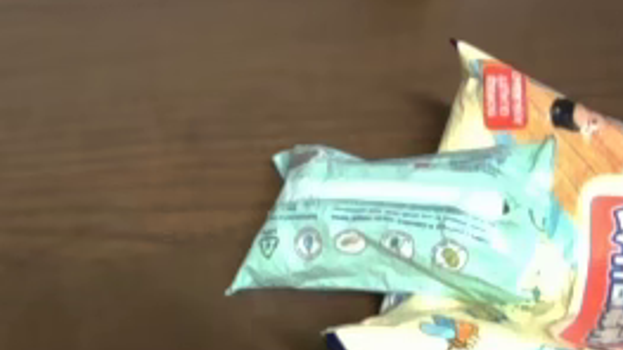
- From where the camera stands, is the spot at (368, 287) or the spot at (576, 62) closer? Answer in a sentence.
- The spot at (368, 287) and the spot at (576, 62) differ in depth, and the closer of them is the spot at (368, 287).
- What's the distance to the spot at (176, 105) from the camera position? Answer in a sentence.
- In this image, the depth of the spot at (176, 105) is roughly 411 mm.
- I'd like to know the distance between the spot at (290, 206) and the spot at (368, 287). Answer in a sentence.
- The vector from the spot at (290, 206) to the spot at (368, 287) has a length of 43 mm.
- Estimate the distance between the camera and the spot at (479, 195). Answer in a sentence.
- In camera coordinates, the spot at (479, 195) has a depth of 307 mm.
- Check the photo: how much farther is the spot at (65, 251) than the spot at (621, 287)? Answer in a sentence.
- The depth of the spot at (65, 251) exceeds that of the spot at (621, 287) by 46 mm.
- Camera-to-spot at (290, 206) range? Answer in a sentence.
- The picture puts the spot at (290, 206) at a depth of 315 mm.
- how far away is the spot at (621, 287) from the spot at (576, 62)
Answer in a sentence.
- Measured point to point, the spot at (576, 62) and the spot at (621, 287) are 193 mm apart.
